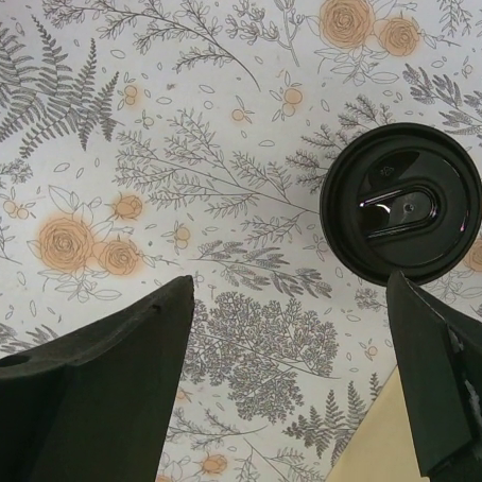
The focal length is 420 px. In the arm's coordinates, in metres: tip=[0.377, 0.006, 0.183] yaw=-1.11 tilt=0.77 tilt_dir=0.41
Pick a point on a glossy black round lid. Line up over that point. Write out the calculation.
Glossy black round lid: at (401, 200)
Where the gripper would land: (283, 233)
Gap right in the picture: about 0.059 m
Gap up in the picture: about 0.029 m
Picture right, in the arm's axes = (cos(yaw), sin(yaw)) = (cos(-1.11), sin(-1.11)) = (0.445, -0.896)
Picture up, in the arm's axes = (-sin(yaw), cos(yaw)) = (0.896, 0.445)
Move = gap right * picture right + gap up * picture up = 0.059 * (0.445, -0.896) + 0.029 * (0.896, 0.445) = (0.052, -0.040) m
Target = tip + move = (0.377, 0.006) + (0.052, -0.040) = (0.429, -0.034) m
Length of the move = sqrt(0.052^2 + (-0.040)^2) = 0.066 m
Lined up before the move (within 0.02 m)? 0.066 >= 0.02, so no
